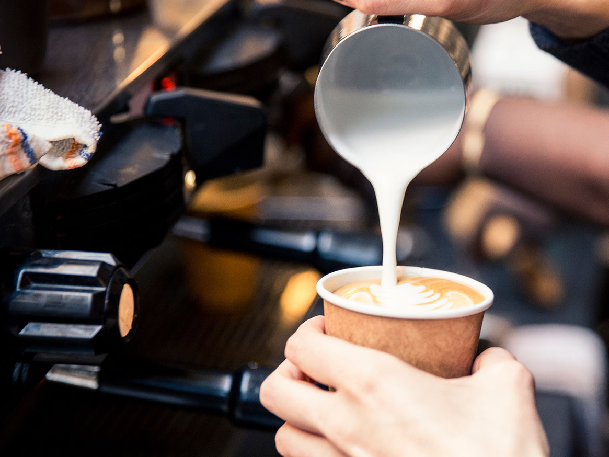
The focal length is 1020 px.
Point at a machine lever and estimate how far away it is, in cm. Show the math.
Location: (179, 387)
Opposite edges: (49, 369), (282, 421)
Span in the image = √((282 − 49)² + (421 − 369)²) = 239 px
Real span ≈ 11.6 cm
Distance from the camera = focal length × real span ÷ span in the image = 1020 × 11.6 ÷ 239 = 49.5 cm
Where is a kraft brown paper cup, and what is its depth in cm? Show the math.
Location: (407, 325)
Opposite edges: (320, 295), (477, 341)
Span in the image = √((477 − 320)² + (341 − 295)²) = 164 px
Real span ≈ 7.1 cm
Distance from the camera = focal length × real span ÷ span in the image = 1020 × 7.1 ÷ 164 = 44.2 cm
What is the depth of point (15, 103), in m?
0.444
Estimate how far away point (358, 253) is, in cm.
60.7
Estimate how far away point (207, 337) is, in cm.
64.4
